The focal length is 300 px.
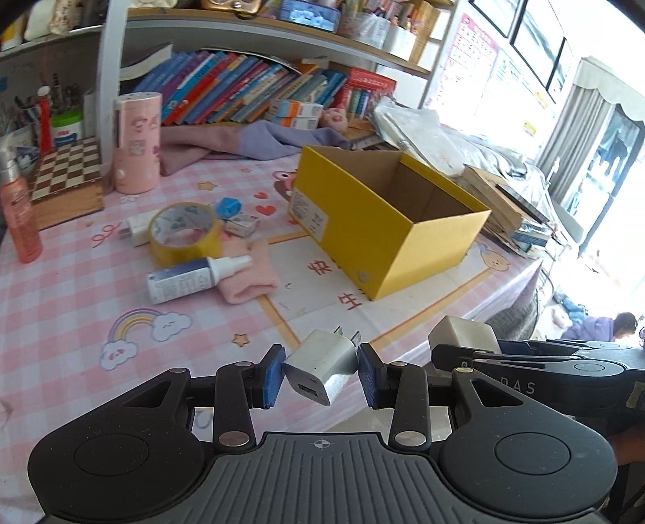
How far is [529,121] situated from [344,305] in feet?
9.616

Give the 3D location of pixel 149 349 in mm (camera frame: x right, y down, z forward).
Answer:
(-165, 67, 246)

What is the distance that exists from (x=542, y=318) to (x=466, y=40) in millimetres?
1985

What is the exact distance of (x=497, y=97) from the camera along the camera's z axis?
1.568m

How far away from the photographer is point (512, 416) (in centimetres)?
6.0

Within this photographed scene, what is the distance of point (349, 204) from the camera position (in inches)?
14.53

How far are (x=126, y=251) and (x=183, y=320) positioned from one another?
14.2cm

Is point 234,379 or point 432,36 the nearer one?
point 234,379

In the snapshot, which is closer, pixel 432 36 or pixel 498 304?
pixel 498 304

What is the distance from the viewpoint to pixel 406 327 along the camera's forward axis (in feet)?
1.180

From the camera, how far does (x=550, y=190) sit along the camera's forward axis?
2.782 metres

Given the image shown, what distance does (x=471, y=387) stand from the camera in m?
0.080

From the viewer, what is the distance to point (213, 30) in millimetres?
576

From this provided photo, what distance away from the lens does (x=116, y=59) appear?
353mm

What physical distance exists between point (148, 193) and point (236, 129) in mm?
259

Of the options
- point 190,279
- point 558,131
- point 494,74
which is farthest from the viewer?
point 558,131

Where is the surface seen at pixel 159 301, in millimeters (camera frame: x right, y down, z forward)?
(-168, 23, 274)

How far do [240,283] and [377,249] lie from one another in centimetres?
16.2

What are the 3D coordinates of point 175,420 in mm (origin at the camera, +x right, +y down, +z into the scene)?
(-38, 36, 65)

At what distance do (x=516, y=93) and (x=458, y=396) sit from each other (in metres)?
2.574

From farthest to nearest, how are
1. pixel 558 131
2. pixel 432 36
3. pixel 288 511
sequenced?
pixel 558 131 > pixel 432 36 > pixel 288 511

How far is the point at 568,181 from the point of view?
8.480 ft

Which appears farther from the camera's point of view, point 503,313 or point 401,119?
point 503,313
